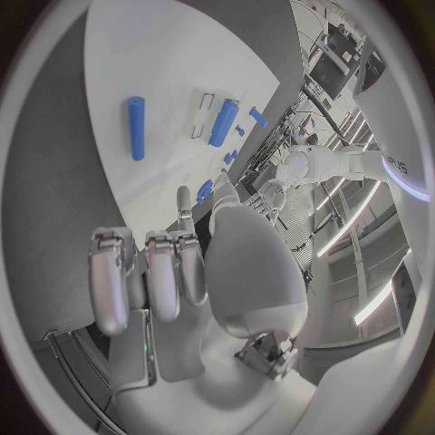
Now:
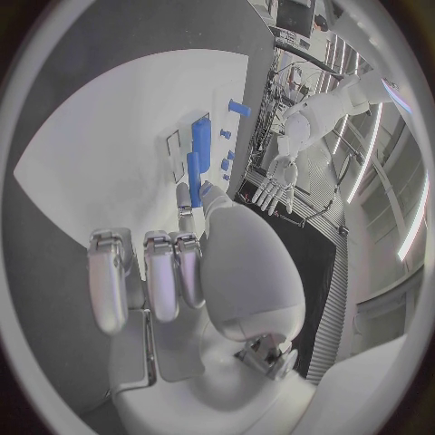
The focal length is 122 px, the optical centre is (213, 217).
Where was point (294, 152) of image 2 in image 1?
[288, 183]
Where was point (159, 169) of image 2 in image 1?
[184, 115]
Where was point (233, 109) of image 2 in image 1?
[253, 115]
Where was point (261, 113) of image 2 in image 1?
[268, 139]
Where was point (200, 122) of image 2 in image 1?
[231, 103]
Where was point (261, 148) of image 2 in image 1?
[257, 169]
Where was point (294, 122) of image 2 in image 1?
[296, 158]
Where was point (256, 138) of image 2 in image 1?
[256, 157]
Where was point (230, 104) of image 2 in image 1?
[252, 110]
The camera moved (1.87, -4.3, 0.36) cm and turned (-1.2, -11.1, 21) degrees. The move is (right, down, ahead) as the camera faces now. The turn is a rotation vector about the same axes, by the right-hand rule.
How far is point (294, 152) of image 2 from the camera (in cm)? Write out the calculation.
Same point in image 1: (288, 183)
Lens distortion: too large to triangulate
Depth by eye ≈ 29.1 cm
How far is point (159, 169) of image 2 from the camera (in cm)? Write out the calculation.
Same point in image 1: (184, 115)
Lens distortion: too large to triangulate
Depth by eye ≈ 13.0 cm
